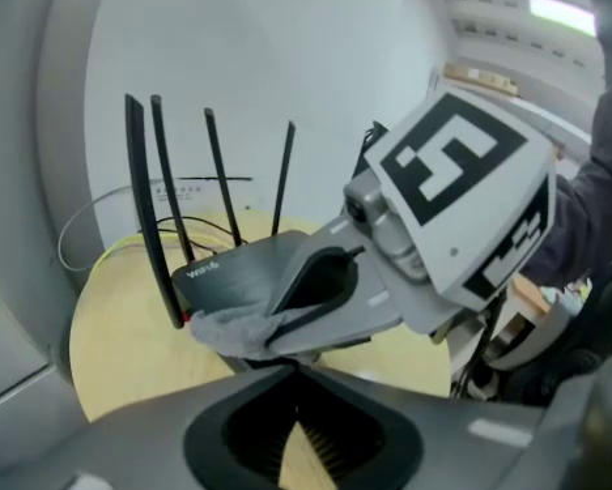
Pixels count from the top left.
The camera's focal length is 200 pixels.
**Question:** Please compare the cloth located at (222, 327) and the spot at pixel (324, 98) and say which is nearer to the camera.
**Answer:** The cloth located at (222, 327) is closer to the camera.

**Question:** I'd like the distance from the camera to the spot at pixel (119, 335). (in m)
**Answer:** 0.141 m from the camera.

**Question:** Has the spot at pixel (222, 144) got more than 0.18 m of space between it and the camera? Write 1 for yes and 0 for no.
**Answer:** 1

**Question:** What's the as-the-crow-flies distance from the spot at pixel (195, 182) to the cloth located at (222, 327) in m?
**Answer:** About 0.417 m, straight-line.

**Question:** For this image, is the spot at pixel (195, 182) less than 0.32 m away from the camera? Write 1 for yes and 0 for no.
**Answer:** 0

